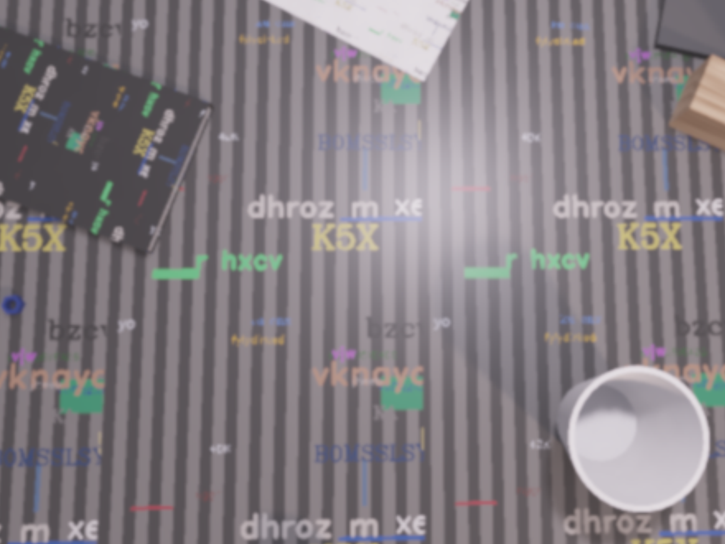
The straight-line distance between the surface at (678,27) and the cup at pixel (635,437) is three hundred twenty millimetres.
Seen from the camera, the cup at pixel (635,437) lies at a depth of four hundred eighty-five millimetres.
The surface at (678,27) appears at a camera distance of five hundred ten millimetres.
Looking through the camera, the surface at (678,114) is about four hundred ninety-seven millimetres away.
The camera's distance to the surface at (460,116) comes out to five hundred twenty-one millimetres.
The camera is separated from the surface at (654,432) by four hundred sixty-one millimetres.
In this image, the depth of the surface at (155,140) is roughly five hundred nineteen millimetres.
